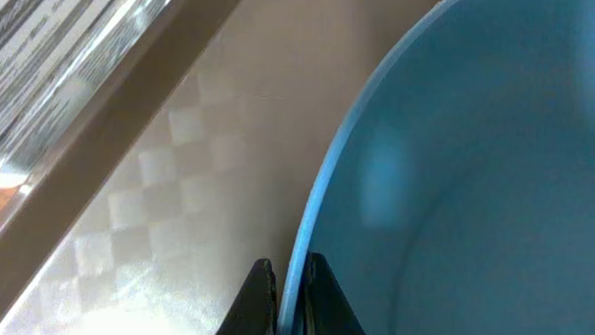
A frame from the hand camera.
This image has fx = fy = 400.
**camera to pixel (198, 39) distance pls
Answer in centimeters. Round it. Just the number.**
14

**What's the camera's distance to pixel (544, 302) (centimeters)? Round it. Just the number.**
13

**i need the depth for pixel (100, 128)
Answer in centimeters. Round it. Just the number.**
13

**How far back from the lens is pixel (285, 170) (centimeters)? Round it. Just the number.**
14

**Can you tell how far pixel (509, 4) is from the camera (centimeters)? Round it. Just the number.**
11

